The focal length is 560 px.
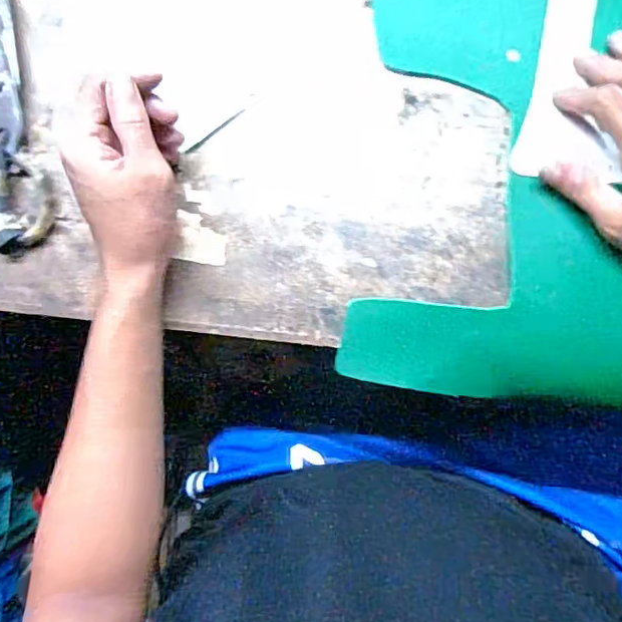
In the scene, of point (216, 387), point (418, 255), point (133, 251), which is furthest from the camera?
point (216, 387)

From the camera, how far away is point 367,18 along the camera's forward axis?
41.5cm

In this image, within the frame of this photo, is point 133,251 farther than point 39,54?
No

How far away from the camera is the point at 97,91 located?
0.34 metres

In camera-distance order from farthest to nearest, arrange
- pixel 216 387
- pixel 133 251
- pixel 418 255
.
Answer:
pixel 216 387
pixel 418 255
pixel 133 251

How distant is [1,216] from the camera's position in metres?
0.42

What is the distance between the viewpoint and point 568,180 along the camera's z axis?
375 mm

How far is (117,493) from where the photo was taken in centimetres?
37.9

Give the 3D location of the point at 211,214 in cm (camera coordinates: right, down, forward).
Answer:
(-7.7, -7.2, 41.8)

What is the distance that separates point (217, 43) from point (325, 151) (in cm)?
12.2

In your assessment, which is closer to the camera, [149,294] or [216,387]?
[149,294]

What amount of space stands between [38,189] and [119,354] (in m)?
0.16

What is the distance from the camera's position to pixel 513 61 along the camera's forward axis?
1.320 feet

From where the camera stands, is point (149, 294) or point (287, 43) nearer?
point (149, 294)

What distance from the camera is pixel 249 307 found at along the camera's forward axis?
41.3 cm

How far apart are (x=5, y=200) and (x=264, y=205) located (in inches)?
7.92

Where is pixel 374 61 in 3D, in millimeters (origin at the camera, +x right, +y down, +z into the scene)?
(44, -179, 414)

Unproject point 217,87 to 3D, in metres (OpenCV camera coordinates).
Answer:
(-0.074, -0.169, 0.428)

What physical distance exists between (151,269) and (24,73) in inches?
7.95

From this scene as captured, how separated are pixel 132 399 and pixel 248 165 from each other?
7.56 inches

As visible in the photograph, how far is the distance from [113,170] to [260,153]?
0.12 m

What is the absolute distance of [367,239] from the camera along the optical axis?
40.6 centimetres

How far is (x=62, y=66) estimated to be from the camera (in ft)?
1.42
